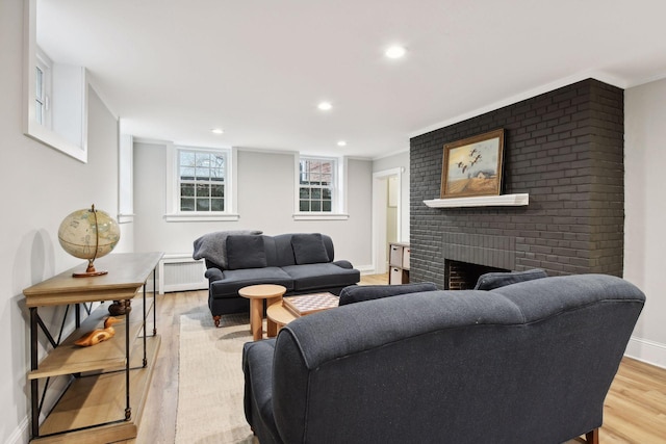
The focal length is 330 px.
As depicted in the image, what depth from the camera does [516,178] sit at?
335 cm

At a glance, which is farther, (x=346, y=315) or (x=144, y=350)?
(x=144, y=350)

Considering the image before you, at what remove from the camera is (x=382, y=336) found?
3.21 feet

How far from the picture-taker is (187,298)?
4922 mm

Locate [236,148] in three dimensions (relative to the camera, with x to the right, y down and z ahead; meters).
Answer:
(-1.67, -1.28, 5.79)

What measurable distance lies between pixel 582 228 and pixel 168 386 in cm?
350

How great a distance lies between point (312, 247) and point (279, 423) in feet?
12.7

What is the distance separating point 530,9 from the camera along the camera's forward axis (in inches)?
74.7

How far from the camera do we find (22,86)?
5.48ft

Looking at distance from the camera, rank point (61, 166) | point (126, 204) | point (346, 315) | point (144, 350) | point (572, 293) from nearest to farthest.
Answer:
point (346, 315) < point (572, 293) < point (61, 166) < point (144, 350) < point (126, 204)

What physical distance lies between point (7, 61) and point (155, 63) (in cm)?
118

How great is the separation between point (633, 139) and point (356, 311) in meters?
3.32

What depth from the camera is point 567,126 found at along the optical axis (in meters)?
2.93

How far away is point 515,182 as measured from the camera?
11.0ft

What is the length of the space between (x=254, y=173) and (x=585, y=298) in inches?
210

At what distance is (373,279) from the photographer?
6.42m

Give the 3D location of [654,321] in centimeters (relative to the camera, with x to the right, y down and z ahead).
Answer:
(269, 84, 280)

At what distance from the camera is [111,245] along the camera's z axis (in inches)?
79.7

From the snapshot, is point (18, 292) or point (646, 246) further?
point (646, 246)

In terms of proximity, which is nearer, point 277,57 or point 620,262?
point 277,57

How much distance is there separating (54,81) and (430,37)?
2884 millimetres

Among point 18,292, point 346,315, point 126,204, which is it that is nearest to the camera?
point 346,315

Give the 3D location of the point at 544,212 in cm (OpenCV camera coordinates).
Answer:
(195, -9, 308)
